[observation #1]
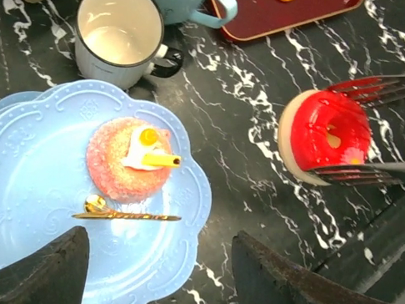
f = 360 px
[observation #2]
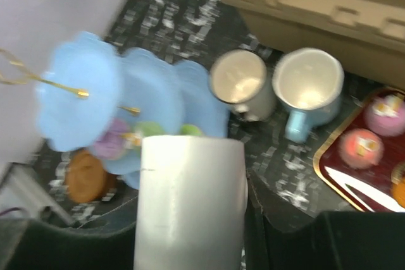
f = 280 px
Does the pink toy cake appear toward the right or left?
right

